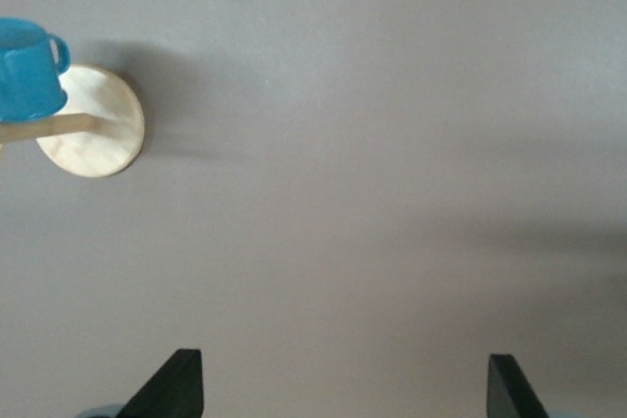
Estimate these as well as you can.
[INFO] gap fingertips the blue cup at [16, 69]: 423 mm.
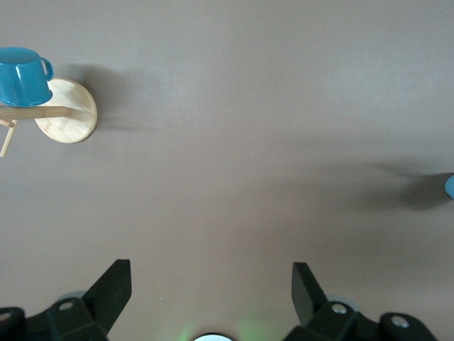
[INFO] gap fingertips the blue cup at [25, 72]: 440 mm.
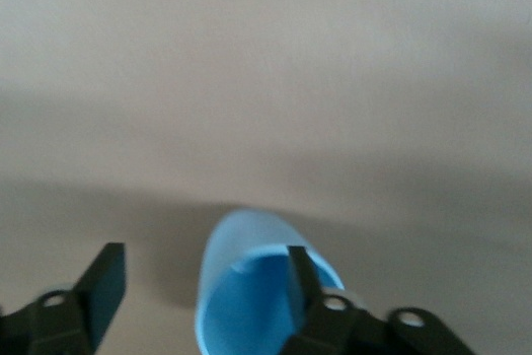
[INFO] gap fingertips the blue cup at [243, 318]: 93 mm.
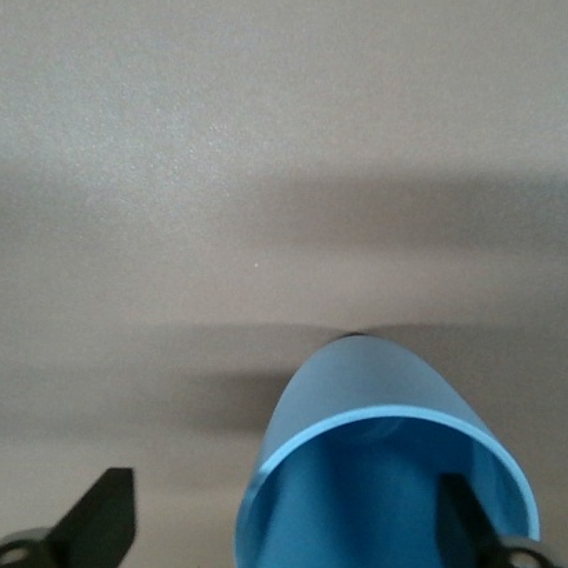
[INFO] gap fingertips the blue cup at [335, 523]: 34 mm.
